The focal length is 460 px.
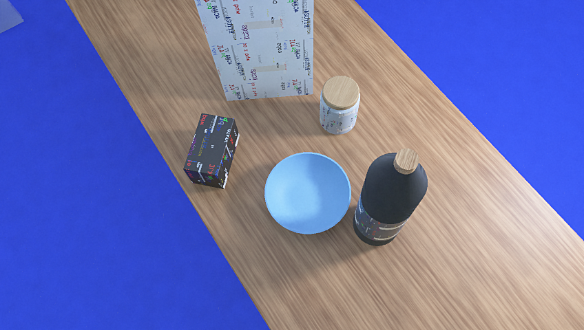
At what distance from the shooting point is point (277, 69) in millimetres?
902

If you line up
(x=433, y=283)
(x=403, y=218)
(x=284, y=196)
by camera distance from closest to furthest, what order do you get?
(x=403, y=218) → (x=433, y=283) → (x=284, y=196)

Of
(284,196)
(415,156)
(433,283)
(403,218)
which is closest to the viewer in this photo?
(415,156)

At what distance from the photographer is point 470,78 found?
6.042 feet

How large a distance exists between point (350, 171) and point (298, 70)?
8.86 inches

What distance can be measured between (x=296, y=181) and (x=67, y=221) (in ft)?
3.696

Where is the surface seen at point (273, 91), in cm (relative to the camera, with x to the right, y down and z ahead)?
(-4.0, -15.4, 97.7)

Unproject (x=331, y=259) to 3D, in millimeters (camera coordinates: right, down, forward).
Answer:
(73, 176, 861)

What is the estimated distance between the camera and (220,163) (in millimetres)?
862

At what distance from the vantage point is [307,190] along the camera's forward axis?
2.989ft

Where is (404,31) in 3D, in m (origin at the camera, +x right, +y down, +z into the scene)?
(0.470, -0.556, 1.938)

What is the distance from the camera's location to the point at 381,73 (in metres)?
1.012

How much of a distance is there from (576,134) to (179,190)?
1.490 metres

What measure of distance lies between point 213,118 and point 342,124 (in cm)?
25.1

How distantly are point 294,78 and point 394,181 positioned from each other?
392 millimetres

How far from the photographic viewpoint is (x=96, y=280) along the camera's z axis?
62.59 inches

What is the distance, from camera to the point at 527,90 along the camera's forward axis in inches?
71.29

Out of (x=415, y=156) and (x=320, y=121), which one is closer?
(x=415, y=156)

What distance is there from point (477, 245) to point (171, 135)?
0.644 metres

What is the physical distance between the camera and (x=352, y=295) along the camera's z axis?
2.741 feet

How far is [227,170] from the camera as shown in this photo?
36.23 inches

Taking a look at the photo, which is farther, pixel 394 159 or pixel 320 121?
pixel 320 121

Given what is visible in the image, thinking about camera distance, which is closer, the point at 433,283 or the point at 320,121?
the point at 433,283
